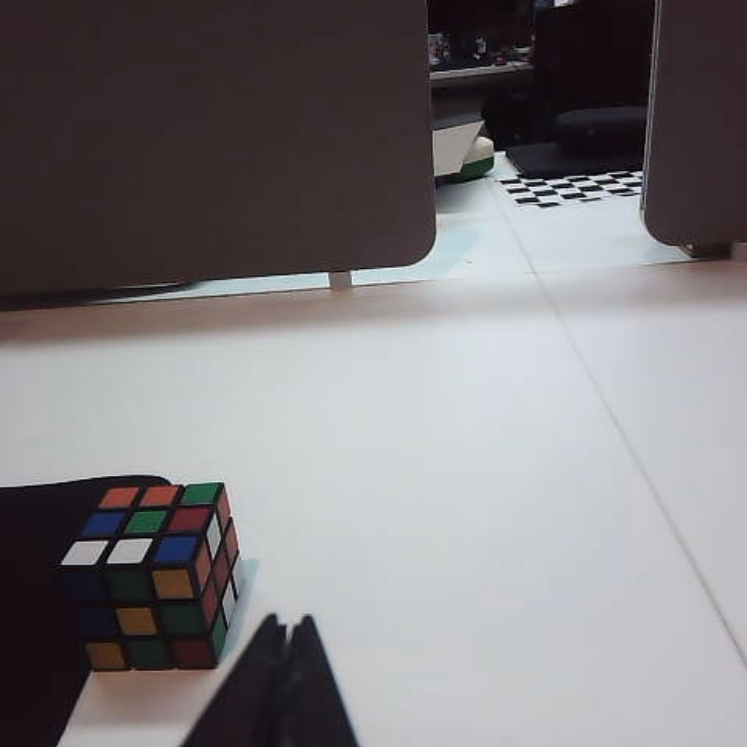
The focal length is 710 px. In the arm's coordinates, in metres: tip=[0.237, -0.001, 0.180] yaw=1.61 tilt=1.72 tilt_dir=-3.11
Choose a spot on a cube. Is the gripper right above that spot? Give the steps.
Cube: at (151, 564)
Spot straight below the gripper: below the picture
Offset right in the picture ≈ -0.087 m
Offset up in the picture ≈ 0.156 m
Picture right, in the arm's axes = (cos(yaw), sin(yaw)) = (cos(1.61), sin(1.61)) = (-0.039, 0.999)
Picture up, in the arm's axes = (-sin(yaw), cos(yaw)) = (-0.999, -0.039)
Move = offset right · picture right + offset up · picture up = -0.087 · (-0.039, 0.999) + 0.156 · (-0.999, -0.039) = (-0.152, -0.093) m
Target = tip + move = (0.237, -0.001) + (-0.152, -0.093) = (0.085, -0.094) m
Distance to move = √((-0.152)² + (-0.093)²) = 0.178 m
Lined up (within 0.02 m)? 0.178 ≥ 0.02, so no
